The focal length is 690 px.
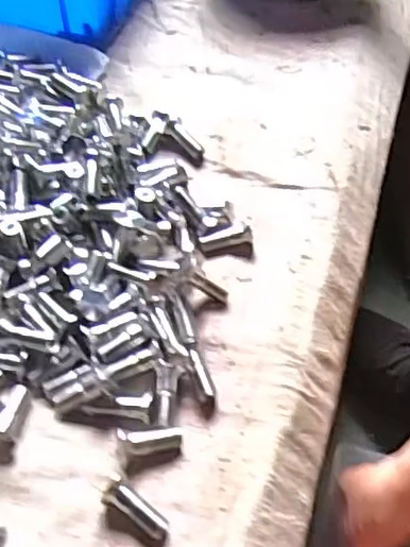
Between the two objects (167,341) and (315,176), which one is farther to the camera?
(315,176)

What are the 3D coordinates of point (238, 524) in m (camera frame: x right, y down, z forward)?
(0.017, 0.125, 0.343)

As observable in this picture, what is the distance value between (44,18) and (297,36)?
23.0 cm

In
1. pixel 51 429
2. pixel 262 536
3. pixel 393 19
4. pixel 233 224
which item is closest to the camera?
pixel 262 536

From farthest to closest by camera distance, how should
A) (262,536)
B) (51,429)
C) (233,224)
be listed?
(233,224) > (51,429) > (262,536)

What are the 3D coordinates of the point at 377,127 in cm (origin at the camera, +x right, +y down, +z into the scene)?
(14.1, -11.9, 56.5)

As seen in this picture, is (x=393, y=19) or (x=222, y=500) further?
(x=393, y=19)

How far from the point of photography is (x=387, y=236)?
78.5 centimetres

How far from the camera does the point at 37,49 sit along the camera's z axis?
0.584 metres

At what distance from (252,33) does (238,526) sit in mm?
451

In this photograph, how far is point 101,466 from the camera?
365 mm

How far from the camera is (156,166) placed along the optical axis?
1.661 ft

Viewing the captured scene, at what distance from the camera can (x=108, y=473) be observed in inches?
14.31

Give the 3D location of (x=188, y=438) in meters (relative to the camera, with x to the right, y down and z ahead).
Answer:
(-0.009, 0.089, 0.373)

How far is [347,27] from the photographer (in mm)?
626

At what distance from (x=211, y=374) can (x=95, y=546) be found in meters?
0.114

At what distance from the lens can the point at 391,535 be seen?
0.437m

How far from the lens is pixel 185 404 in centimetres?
39.3

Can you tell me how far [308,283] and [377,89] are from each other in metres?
0.229

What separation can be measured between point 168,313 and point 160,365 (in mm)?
37

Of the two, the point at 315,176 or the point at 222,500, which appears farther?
the point at 315,176

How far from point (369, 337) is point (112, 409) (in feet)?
1.275

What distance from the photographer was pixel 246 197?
49.5 cm
